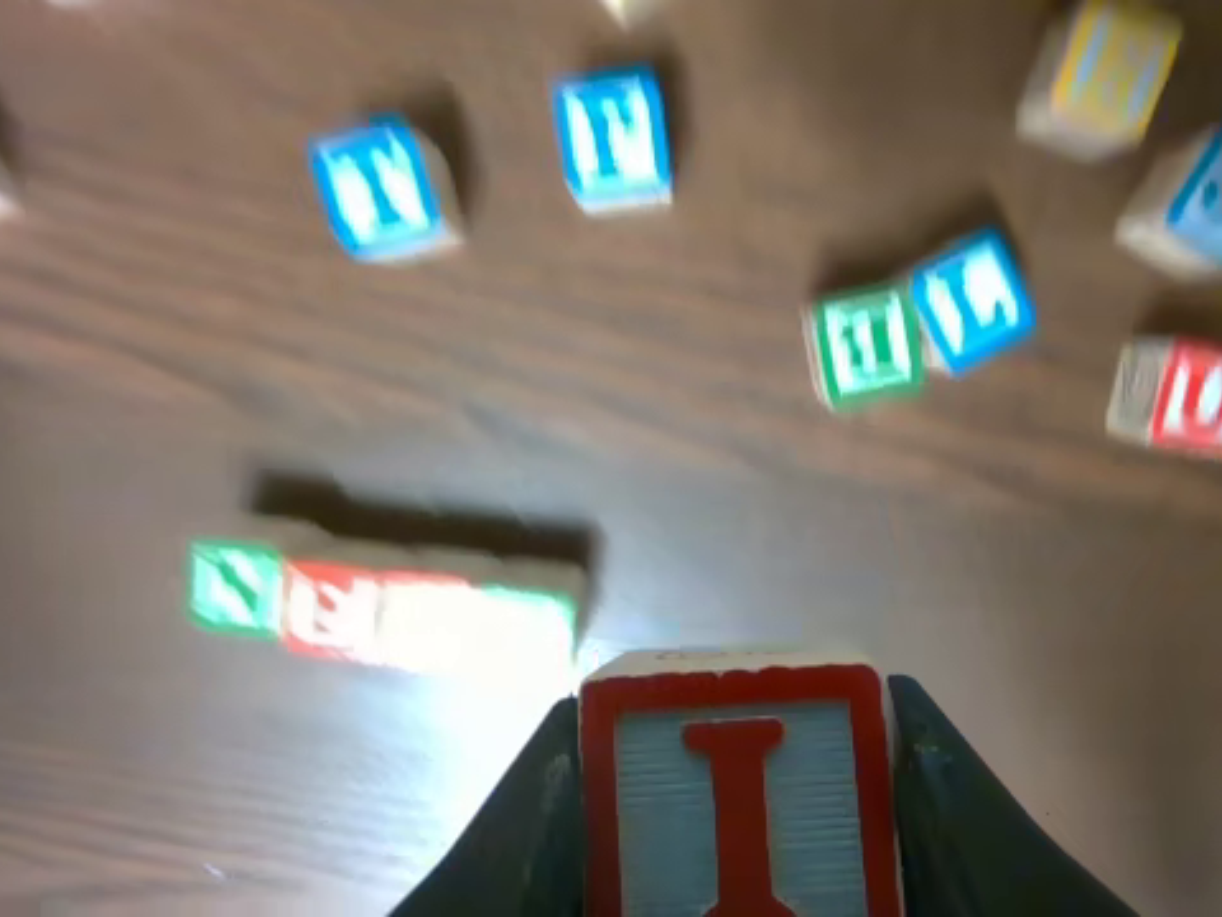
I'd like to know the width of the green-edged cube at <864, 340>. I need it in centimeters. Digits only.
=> 3.3
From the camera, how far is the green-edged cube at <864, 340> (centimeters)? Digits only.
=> 24.9
